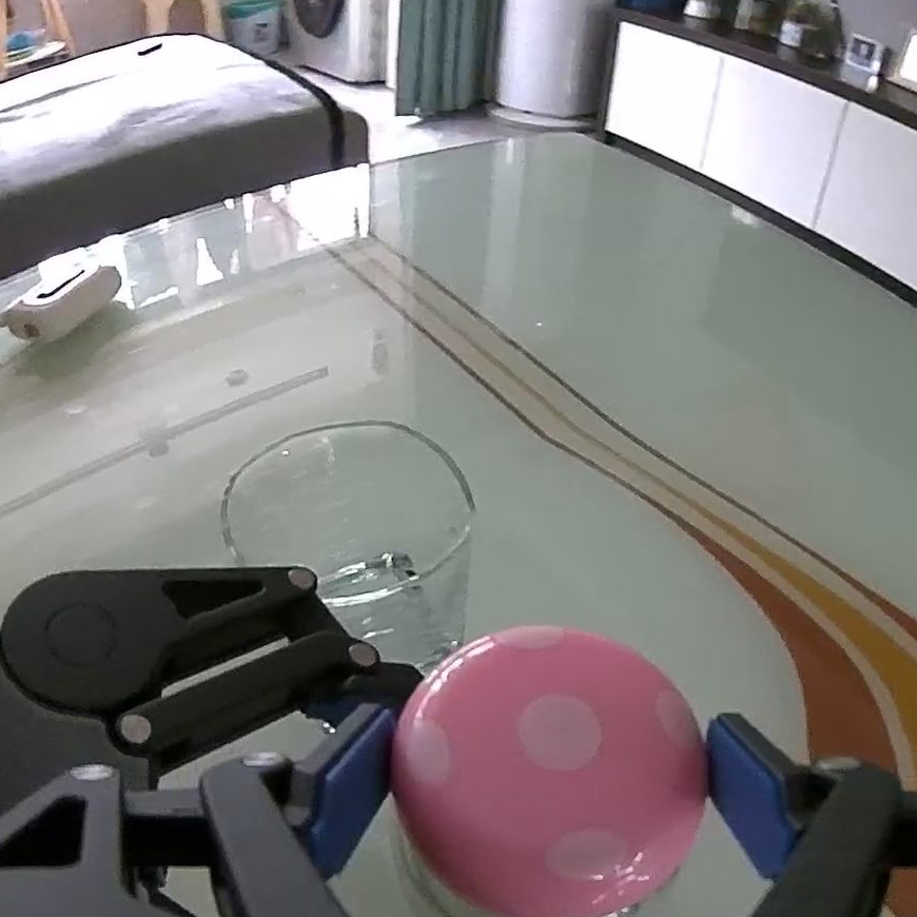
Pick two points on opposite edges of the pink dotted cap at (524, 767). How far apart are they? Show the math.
True size ≈ 5.5 cm
Endpoints: (399, 725), (698, 825)
Apparent size = √((698 − 399)² + (825 − 725)²) = 315 px
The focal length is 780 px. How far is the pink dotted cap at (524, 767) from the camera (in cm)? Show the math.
Depth = focal length × true size ÷ apparent size = 780 × 5.5 ÷ 315 = 13.6 cm
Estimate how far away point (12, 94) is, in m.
1.146
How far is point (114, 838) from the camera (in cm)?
7.2
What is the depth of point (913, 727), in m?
0.334
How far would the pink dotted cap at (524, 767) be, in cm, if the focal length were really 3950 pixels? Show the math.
Depth = focal length × true size ÷ apparent size = 3950 × 5.5 ÷ 315 = 69.0 cm
